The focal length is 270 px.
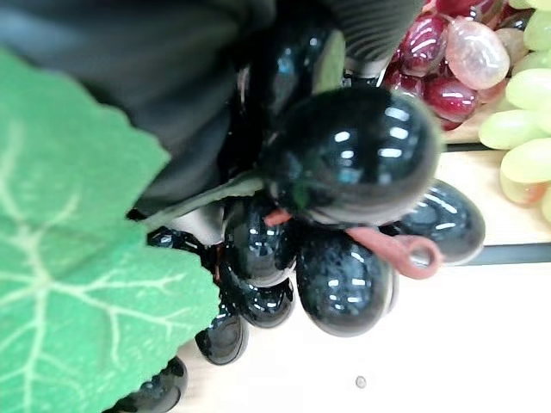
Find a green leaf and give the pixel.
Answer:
(78, 274)

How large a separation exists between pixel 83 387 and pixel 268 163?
0.06 meters

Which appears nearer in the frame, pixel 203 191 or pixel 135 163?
pixel 135 163

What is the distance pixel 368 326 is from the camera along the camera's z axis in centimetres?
7.8

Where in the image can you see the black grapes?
(343,181)

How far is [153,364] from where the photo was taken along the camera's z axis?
0.06 m

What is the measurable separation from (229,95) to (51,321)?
0.176ft

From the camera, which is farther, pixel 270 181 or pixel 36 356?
pixel 270 181

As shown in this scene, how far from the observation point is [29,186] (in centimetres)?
3.7

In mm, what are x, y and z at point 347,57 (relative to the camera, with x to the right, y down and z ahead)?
(24, -45, 76)

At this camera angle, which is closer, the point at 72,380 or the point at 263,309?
the point at 72,380

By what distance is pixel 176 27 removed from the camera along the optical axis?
42 mm

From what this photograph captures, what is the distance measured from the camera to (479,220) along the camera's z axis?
0.08 m

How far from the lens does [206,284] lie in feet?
0.21

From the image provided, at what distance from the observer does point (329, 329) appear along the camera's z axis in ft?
0.25

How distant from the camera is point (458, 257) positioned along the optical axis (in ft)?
0.26

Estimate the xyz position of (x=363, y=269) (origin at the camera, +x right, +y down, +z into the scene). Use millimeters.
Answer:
(26, 13, 70)

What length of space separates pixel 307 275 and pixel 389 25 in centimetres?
6.6
